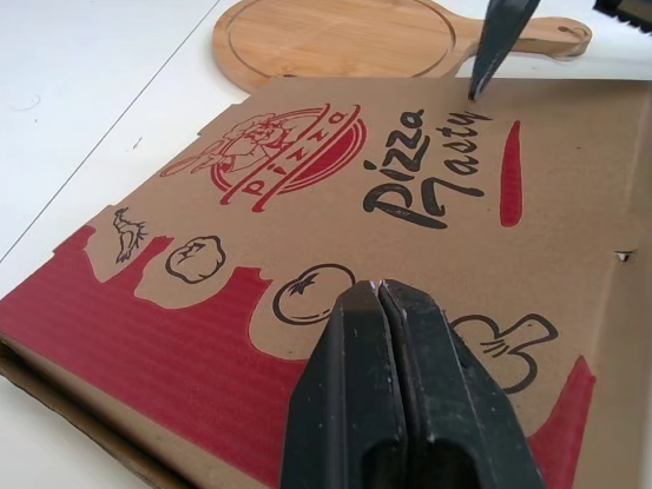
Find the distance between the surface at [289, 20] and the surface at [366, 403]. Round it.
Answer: I'd say 0.38 metres.
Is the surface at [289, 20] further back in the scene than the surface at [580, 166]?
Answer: Yes.
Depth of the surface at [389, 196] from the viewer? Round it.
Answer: It's roughly 0.15 metres from the lens.
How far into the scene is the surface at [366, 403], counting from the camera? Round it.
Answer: Roughly 0.06 metres from the viewpoint.
